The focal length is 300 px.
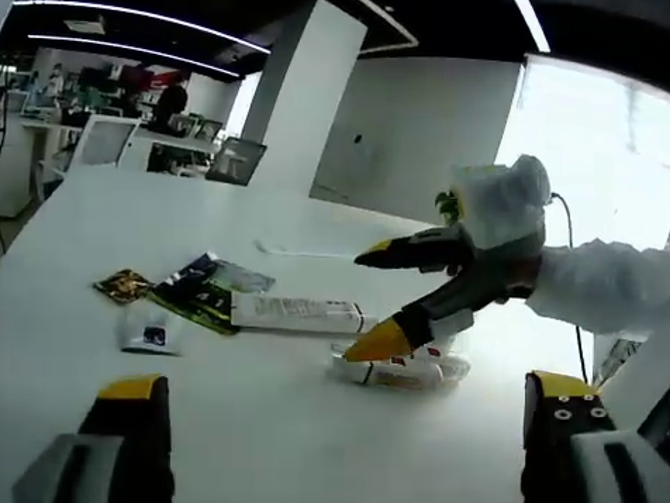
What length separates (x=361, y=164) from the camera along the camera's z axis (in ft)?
11.53

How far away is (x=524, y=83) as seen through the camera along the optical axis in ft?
7.00

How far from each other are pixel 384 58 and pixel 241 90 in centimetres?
306.7

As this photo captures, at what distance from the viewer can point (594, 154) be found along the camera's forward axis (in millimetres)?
1676

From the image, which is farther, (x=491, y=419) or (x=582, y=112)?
(x=582, y=112)

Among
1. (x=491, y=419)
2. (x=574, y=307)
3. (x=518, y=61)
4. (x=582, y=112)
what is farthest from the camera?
(x=518, y=61)

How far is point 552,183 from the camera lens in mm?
2009

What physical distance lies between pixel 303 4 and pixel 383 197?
8.123 feet

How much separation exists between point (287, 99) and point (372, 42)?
1751mm

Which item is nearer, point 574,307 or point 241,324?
point 574,307

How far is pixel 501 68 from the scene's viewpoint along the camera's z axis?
2246 millimetres

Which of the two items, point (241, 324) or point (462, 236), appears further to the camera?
point (241, 324)

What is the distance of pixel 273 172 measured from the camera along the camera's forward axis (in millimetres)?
2873

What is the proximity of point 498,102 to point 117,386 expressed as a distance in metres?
3.16

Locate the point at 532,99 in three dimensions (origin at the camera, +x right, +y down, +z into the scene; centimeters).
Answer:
(188.2, -145.1, 208.8)

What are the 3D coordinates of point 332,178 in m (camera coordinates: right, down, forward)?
(-0.032, -0.967, 3.839)

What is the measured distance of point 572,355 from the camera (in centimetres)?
45.7

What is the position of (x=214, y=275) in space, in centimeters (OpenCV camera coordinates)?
(-16.3, 3.3, 37.8)

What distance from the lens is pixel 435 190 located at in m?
2.79

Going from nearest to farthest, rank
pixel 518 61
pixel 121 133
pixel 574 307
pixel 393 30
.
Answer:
pixel 574 307
pixel 121 133
pixel 518 61
pixel 393 30

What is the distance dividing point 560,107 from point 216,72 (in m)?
6.00

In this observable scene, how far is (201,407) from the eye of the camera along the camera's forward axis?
0.19 metres

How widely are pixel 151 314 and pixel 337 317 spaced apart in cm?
21.2
